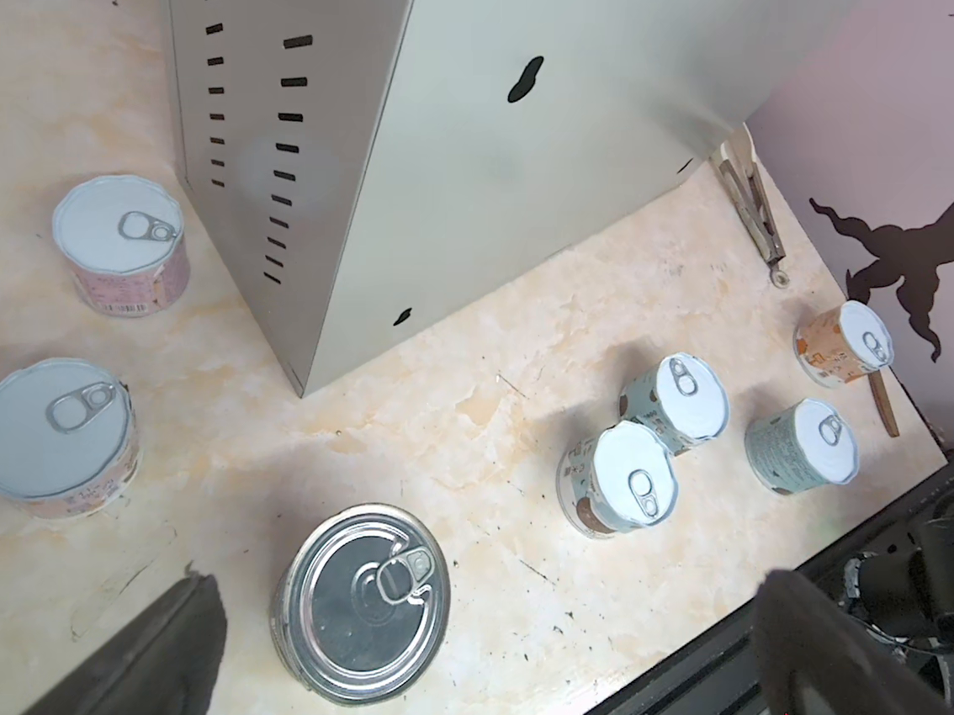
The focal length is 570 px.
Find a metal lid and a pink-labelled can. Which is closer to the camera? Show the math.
Metal lid: at (364, 601), depth ≈ 28.9 cm
Pink-labelled can: at (117, 219), depth ≈ 37.6 cm
Comparison: 28.9 < 37.6
Closer: metal lid
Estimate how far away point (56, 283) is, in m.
0.401
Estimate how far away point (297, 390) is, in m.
0.423
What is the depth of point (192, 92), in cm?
35.6
